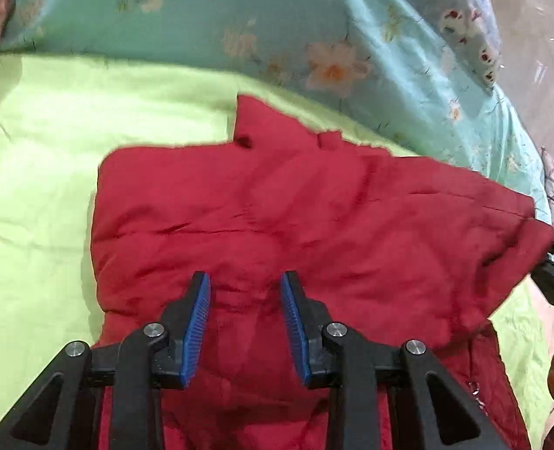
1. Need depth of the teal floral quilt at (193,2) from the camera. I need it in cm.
25.1
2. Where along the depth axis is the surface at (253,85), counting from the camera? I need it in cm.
35.7
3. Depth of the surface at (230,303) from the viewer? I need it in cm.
11.6
